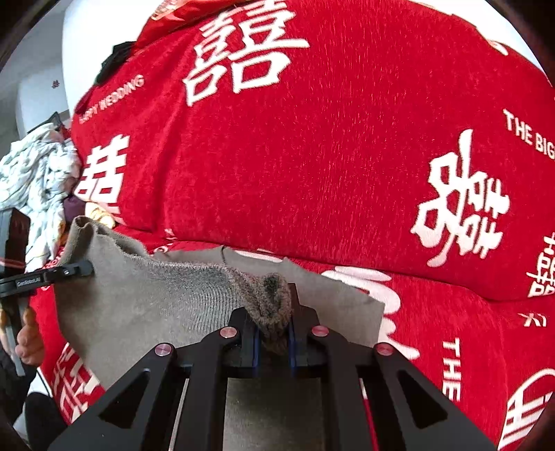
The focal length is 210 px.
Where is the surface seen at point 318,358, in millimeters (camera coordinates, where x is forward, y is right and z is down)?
(67, 17, 44)

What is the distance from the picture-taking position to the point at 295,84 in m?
0.25

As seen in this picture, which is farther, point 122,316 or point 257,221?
point 257,221

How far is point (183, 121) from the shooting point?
0.34 m

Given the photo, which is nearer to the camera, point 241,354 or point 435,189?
point 241,354

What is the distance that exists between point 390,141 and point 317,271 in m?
0.24

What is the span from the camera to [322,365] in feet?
0.21

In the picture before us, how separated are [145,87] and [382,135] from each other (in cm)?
54.0

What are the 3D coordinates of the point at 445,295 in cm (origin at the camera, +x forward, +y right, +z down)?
(26.8, 29.8, 10.2)

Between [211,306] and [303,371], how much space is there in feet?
0.28

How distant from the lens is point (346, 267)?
1.161 ft

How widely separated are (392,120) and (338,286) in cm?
25.2

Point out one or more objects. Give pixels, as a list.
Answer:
- crumpled white patterned cloth (38, 173)
- grey garment (146, 298)

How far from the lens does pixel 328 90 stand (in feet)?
0.77

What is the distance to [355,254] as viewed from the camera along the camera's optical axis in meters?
0.32

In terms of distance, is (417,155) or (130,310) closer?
(130,310)

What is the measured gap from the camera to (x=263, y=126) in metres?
0.28

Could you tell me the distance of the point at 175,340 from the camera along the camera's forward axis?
0.13m
